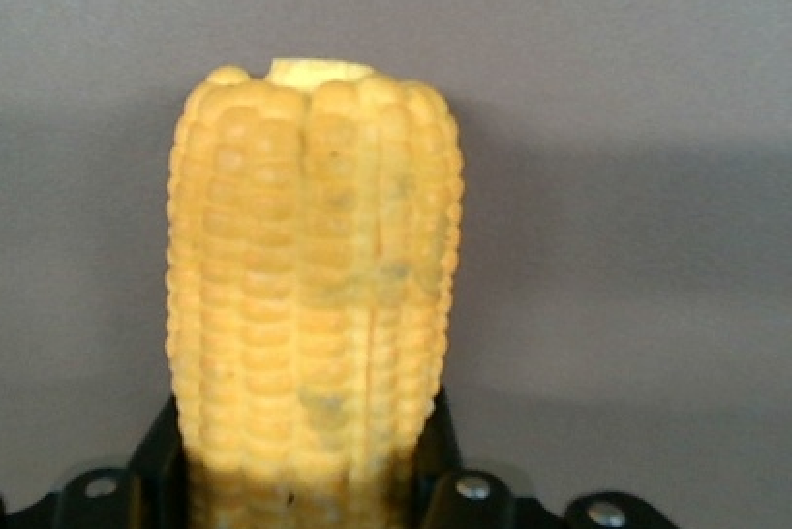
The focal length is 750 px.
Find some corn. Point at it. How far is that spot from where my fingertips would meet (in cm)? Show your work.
Where the fingertips would meet: at (313, 427), depth ≈ 16.4 cm
Corn: at (312, 171), depth ≈ 11.5 cm
Forward = object depth − fingertip depth = 11.5 − 16.4 = -4.9 cm
Right of the fingertips ≈ 0.3 cm
Down from the fingertips ≈ -5.7 cm
Distance = √(forward² + right² + down²) = √((-4.9)² + 0.3² + (-5.7)²) = 7.5 cm
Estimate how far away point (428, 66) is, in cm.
15.4
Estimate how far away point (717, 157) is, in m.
0.15
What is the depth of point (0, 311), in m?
0.17
